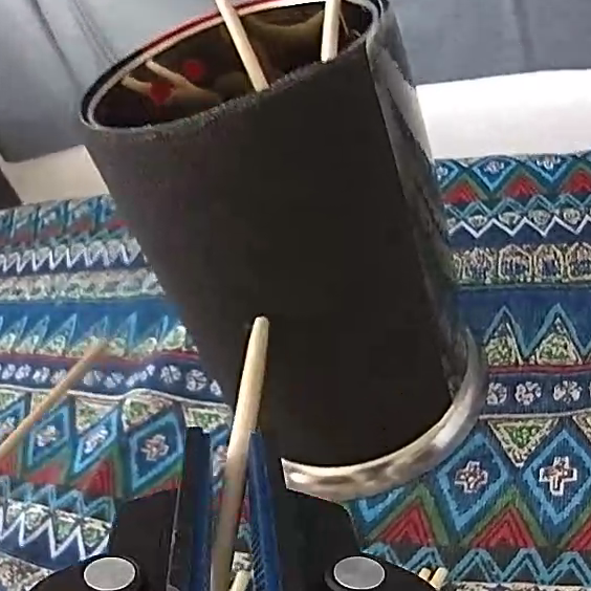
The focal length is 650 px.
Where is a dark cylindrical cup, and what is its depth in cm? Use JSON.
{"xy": [290, 203], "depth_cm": 17.1}
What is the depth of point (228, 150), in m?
0.161
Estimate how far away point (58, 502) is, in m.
0.298
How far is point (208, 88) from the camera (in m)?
0.246
